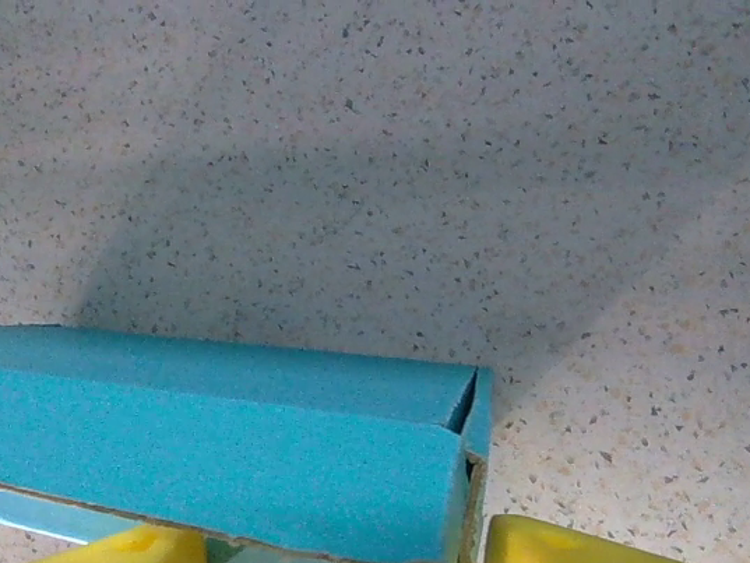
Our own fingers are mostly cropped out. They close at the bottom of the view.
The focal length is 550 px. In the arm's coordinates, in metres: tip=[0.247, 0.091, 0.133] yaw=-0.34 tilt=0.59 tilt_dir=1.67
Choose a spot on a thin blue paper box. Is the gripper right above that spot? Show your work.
Thin blue paper box: at (327, 471)
Spot straight below the gripper: (345, 544)
Error right in the image ≈ 0.002 m
Error up in the image ≈ 0.016 m
Image right, in the arm's axes = (cos(yaw), sin(yaw)) = (cos(-0.34), sin(-0.34)) = (0.943, -0.333)
Image up, in the arm's axes = (-sin(yaw), cos(yaw)) = (0.333, 0.943)
Move = error right * image right + error up * image up = 0.002 * (0.943, -0.333) + 0.016 * (0.333, 0.943) = (0.007, 0.014) m
New position = tip + move = (0.247, 0.091) + (0.007, 0.014) = (0.254, 0.105) m
Length of the move = sqrt(0.007^2 + 0.014^2) = 0.016 m
Lined up (within 0.02 m)? 0.016 < 0.02, so yes
